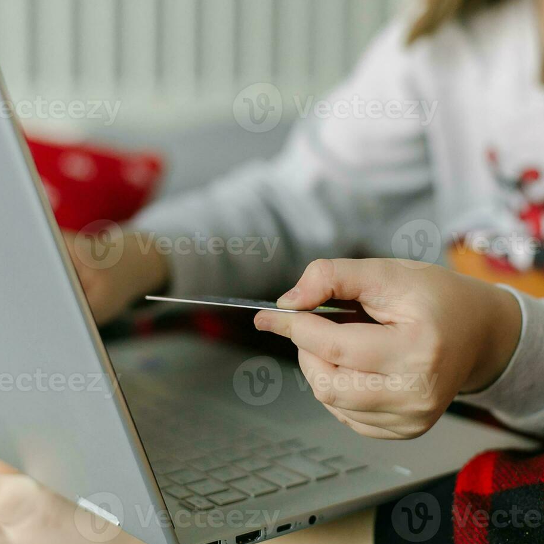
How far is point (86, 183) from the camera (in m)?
0.987
